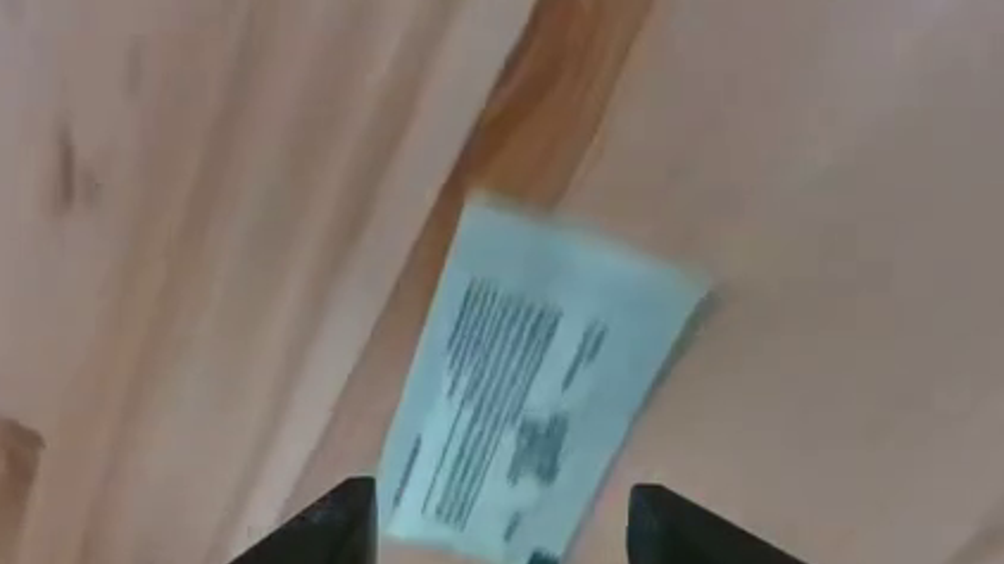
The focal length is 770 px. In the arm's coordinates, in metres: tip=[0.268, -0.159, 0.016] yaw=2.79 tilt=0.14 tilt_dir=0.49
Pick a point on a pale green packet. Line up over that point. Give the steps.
Pale green packet: at (562, 312)
Going straight down, the gripper lands at: (516, 414)
Offset right in the picture ≈ 0.007 m
Offset up in the picture ≈ 0.019 m
Picture right, in the arm's axes = (cos(yaw), sin(yaw)) = (cos(2.79), sin(2.79)) = (-0.939, 0.344)
Picture up, in the arm's axes = (-sin(yaw), cos(yaw)) = (-0.344, -0.939)
Move = offset right × picture right + offset up × picture up = 0.007 × (-0.939, 0.344) + 0.019 × (-0.344, -0.939) = (-0.013, -0.015) m
New position = tip + move = (0.268, -0.159) + (-0.013, -0.015) = (0.255, -0.174) m
Distance to move = √((-0.013)² + (-0.015)²) = 0.01985 m
Already lined up (within 0.02 m)? 0.01985 < 0.02, so yes
